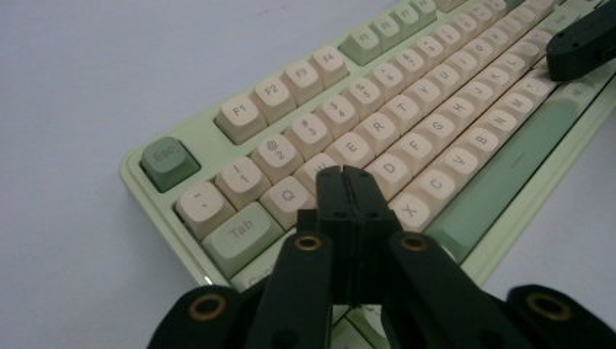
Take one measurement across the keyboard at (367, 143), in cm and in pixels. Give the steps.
True span ~ 22.9 cm
Opposite edges: (132, 150), (589, 138)
Span in the image = sqrt((589 - 132)**2 + (150 - 138)**2) = 457 px
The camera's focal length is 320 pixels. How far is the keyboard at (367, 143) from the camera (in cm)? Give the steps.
Depth = focal length * true span / span in the image = 320 * 22.9 / 457 = 16.0 cm
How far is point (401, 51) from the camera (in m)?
0.176
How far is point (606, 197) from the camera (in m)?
0.171
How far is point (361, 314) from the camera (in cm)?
9.7
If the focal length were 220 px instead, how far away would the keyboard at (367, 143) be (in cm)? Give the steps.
Depth = focal length * true span / span in the image = 220 * 22.9 / 457 = 11.0 cm
